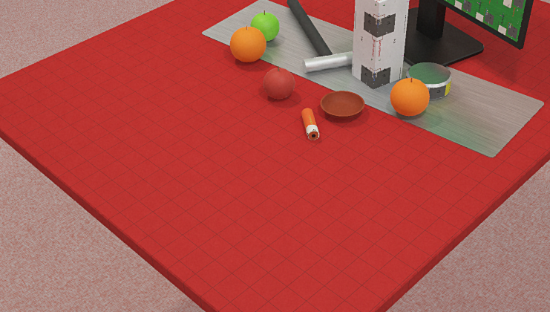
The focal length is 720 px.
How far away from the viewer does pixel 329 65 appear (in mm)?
1434

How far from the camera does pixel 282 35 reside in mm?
1560

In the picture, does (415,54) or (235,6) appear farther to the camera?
(235,6)

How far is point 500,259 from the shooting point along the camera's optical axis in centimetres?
227.8

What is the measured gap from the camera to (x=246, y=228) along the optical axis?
1.109m

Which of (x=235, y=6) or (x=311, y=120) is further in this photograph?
(x=235, y=6)

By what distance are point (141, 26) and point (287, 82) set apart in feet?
1.476

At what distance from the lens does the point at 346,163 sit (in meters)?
1.224

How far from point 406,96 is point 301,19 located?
1.274 feet

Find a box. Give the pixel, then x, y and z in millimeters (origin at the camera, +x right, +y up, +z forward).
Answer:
(379, 33), at (191, 224, 1312)

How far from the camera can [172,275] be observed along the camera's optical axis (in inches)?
41.12

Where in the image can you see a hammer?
(318, 43)

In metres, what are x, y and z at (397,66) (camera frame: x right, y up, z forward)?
(0.236, 0.173, 1.389)

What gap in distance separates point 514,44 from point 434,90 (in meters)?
0.159

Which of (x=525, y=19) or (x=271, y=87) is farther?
(x=271, y=87)

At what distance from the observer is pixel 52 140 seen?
4.250ft

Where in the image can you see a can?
(432, 78)

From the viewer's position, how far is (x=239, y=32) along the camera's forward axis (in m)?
1.443

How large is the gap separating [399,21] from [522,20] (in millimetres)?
212

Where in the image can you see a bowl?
[342, 104]

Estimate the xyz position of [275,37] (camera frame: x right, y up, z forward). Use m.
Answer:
(0.002, 0.256, 1.553)
